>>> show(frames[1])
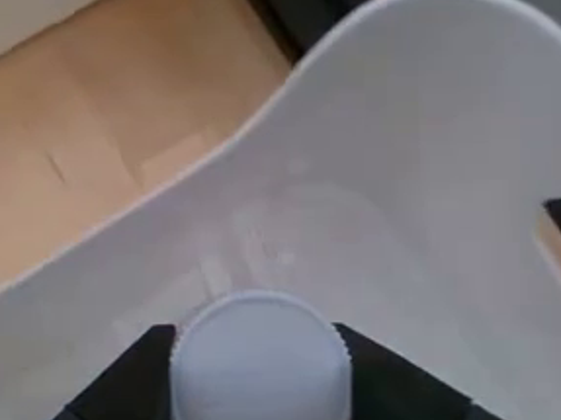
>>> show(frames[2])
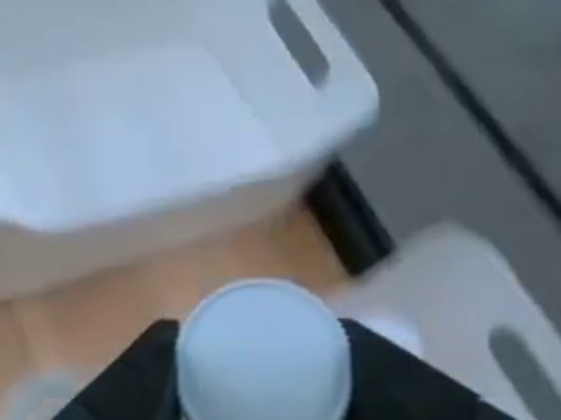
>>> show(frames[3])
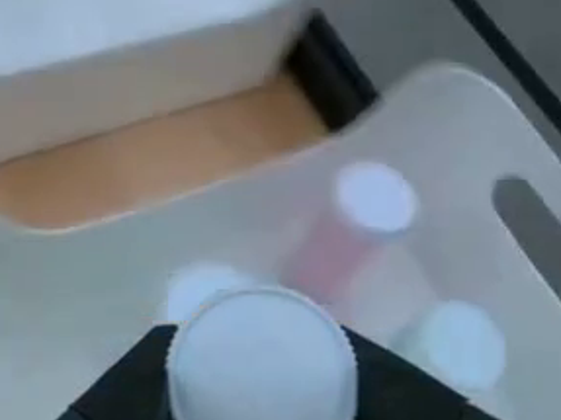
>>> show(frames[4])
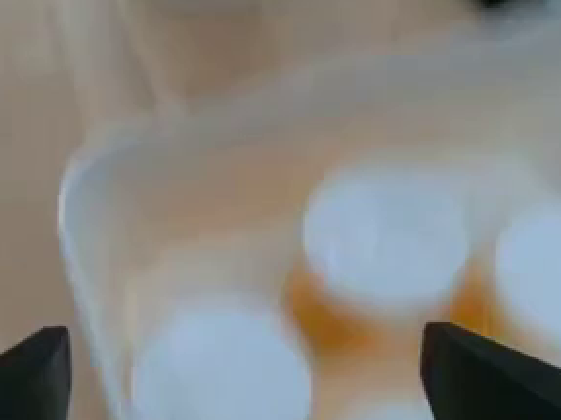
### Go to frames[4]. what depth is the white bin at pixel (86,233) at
23.4 cm.

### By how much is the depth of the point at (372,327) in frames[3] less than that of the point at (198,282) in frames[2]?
4.2 cm.

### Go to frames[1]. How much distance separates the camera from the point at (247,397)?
8.2 cm.

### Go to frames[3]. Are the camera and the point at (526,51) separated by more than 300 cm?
No.

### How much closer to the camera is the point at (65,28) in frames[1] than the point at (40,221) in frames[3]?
6.8 cm.

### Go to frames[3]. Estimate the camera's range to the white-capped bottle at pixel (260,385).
8.0 cm.

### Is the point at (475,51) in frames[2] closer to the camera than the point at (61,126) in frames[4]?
No.

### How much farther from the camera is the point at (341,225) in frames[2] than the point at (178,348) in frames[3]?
24.5 cm.

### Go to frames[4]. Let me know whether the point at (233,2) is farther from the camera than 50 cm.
No.

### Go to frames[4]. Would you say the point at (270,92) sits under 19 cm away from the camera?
No.

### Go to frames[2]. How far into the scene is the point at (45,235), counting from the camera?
22.4 cm.

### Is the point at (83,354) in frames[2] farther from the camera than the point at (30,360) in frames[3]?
Yes.

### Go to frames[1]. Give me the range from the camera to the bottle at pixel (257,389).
8.2 cm.

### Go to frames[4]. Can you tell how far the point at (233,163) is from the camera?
25.9 cm.

